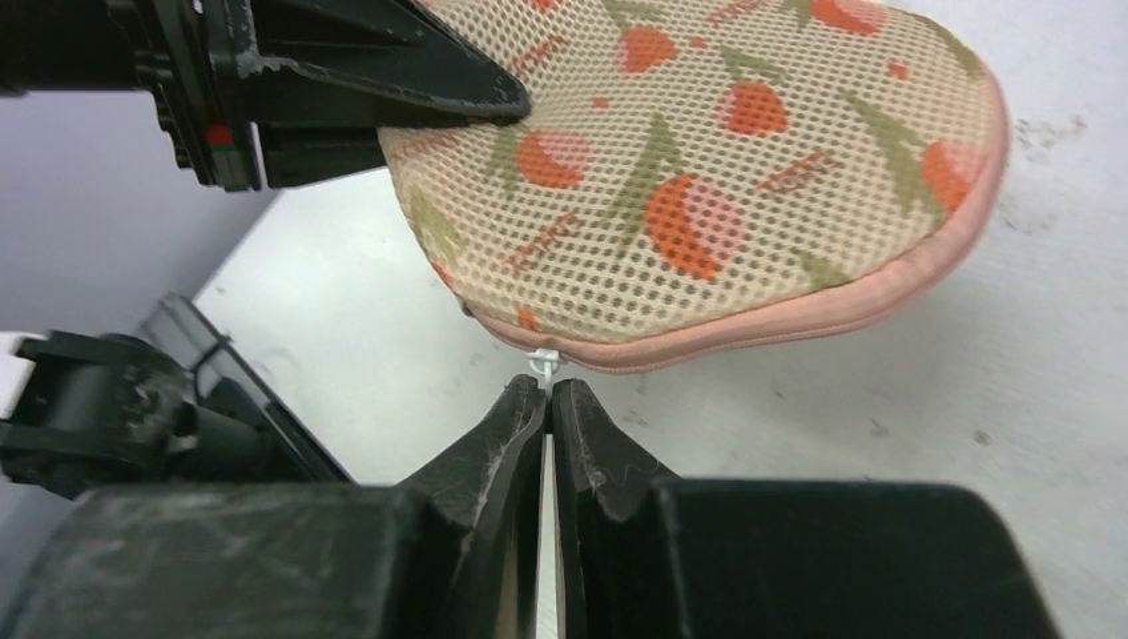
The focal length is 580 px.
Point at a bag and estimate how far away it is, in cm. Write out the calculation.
Pixel: (705, 160)
Opposite edges: (394, 185), (999, 185)
Apparent span = 999 - 394 = 605 px
Actual span: about 16.0 cm
Depth = focal length * actual span / apparent span = 580 * 16.0 / 605 = 15.3 cm
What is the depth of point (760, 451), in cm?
27.0
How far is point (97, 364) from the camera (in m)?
0.31
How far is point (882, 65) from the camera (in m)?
0.16
